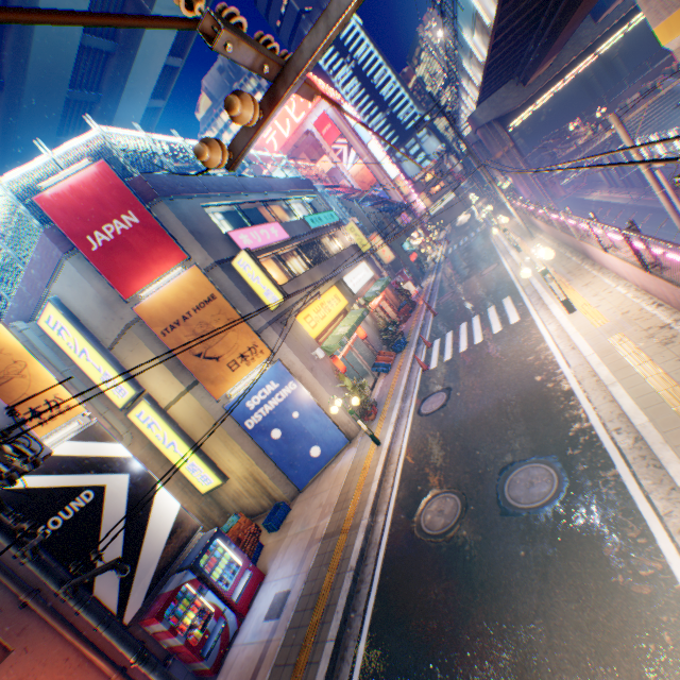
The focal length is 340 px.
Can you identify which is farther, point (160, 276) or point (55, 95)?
point (55, 95)

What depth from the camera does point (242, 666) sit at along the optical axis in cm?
763

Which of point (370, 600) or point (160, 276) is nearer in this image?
point (370, 600)

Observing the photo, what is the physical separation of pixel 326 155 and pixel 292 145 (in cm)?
625

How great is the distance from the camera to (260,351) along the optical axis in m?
12.9

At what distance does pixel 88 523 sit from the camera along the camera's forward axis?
27.0 feet

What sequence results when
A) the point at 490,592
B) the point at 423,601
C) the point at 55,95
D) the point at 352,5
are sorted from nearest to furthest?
1. the point at 352,5
2. the point at 490,592
3. the point at 423,601
4. the point at 55,95

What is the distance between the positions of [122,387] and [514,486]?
43.5 ft

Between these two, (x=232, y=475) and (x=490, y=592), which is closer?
(x=490, y=592)

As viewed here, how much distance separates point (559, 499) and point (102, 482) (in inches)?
413

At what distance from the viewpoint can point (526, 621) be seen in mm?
4879

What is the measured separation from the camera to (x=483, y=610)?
212 inches

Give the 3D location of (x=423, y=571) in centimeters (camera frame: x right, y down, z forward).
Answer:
(165, 457, 673)

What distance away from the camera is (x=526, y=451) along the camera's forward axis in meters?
7.45

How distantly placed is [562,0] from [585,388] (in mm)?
19319

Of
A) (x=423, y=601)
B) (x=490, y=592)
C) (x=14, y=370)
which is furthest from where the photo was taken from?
(x=14, y=370)

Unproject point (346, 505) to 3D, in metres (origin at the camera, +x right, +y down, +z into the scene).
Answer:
(0.21, 4.93, 10.14)

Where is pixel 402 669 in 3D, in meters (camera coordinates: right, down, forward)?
(1.00, 5.32, 5.48)

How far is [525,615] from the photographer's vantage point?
195 inches

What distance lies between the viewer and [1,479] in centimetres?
466

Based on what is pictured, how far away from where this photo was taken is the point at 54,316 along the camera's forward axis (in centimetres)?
1242

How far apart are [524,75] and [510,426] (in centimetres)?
3019

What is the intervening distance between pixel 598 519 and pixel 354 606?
5.02m
